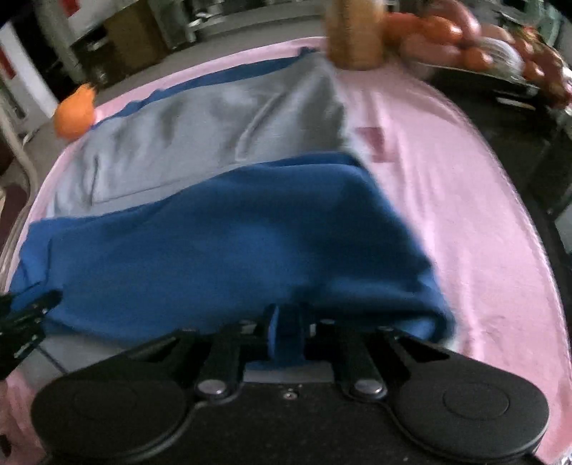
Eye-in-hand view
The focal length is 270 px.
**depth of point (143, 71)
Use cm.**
Roughly 160.0 centimeters.

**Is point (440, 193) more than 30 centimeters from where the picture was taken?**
No

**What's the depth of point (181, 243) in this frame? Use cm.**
14.9 centimeters.

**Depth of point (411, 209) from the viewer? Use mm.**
Point (411, 209) sits about 204 millimeters away.

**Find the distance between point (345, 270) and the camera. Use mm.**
Approximately 133 millimeters.

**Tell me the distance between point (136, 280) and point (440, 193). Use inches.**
~9.7 inches

